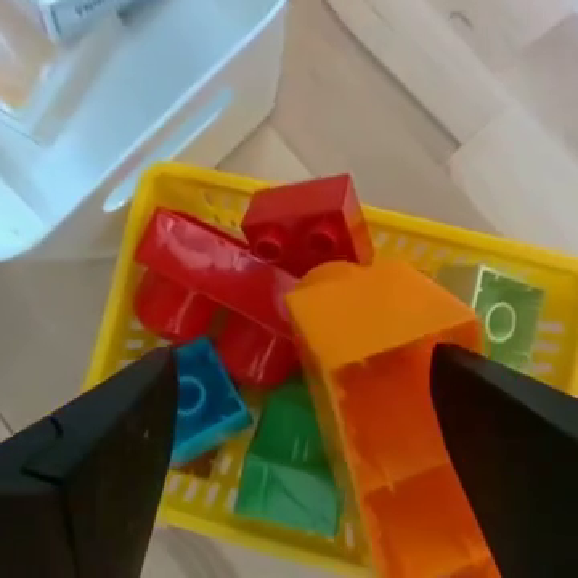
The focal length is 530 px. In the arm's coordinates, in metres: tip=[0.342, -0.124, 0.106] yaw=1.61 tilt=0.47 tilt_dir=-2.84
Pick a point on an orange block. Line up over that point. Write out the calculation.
Orange block: pixel (386, 402)
Going straight down, the gripper lands at: (316, 374)
Error right in the picture ≈ 0.013 m
Error up in the picture ≈ -0.005 m
Picture right, in the arm's axes = (cos(yaw), sin(yaw)) = (cos(1.61), sin(1.61)) = (-0.039, 0.999)
Picture up, in the arm's axes = (-sin(yaw), cos(yaw)) = (-0.999, -0.039)
Move = error right × picture right + error up × picture up = 0.013 × (-0.039, 0.999) + (-0.005) × (-0.999, -0.039) = (0.004, 0.013) m
Goal = tip + move = (0.342, -0.124) + (0.004, 0.013) = (0.346, -0.111) m
Distance to move = √(0.004² + 0.013²) = 0.014 m
Lined up before moving (within 0.02 m)? 0.014 < 0.02, so yes
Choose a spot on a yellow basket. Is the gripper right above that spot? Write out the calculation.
Yellow basket: pixel (567, 276)
Going straight down, the gripper lands at: (316, 374)
Error right in the picture ≈ 0.076 m
Error up in the picture ≈ 0.027 m
Picture right, in the arm's axes = (cos(yaw), sin(yaw)) = (cos(1.61), sin(1.61)) = (-0.039, 0.999)
Picture up, in the arm's axes = (-sin(yaw), cos(yaw)) = (-0.999, -0.039)
Move = error right × picture right + error up × picture up = 0.076 × (-0.039, 0.999) + 0.027 × (-0.999, -0.039) = (-0.030, 0.075) m
Goal = tip + move = (0.342, -0.124) + (-0.030, 0.075) = (0.312, -0.049) m
Distance to move = √((-0.030)² + 0.075²) = 0.081 m
Lined up (within 0.02 m)? 0.081 ≥ 0.02, so no
